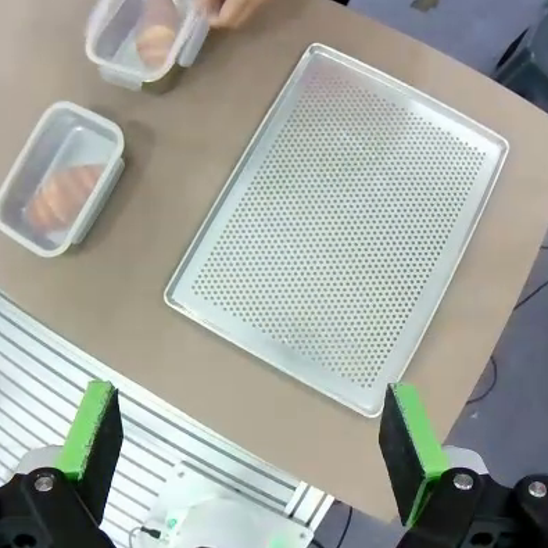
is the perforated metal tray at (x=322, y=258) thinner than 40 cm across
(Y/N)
Y.

